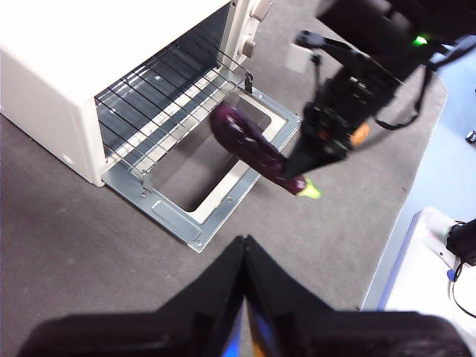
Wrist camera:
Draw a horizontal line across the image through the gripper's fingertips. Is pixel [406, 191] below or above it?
Above

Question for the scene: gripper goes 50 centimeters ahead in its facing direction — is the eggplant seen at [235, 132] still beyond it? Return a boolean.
False

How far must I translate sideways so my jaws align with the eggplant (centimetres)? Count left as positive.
1.0

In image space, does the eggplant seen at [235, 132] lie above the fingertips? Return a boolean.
True

